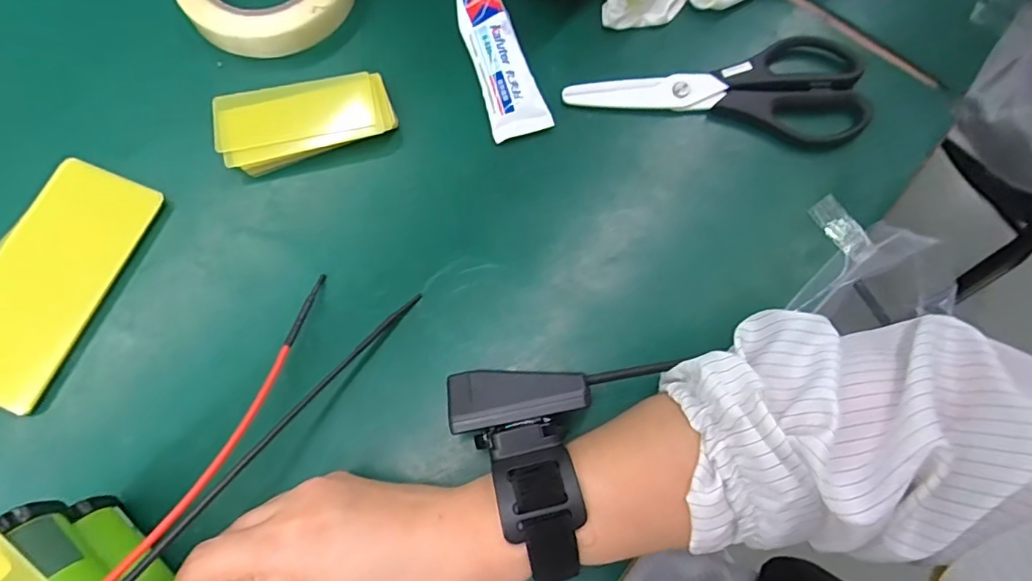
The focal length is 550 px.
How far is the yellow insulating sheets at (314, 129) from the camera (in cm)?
34.6
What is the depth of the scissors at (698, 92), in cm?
35.1
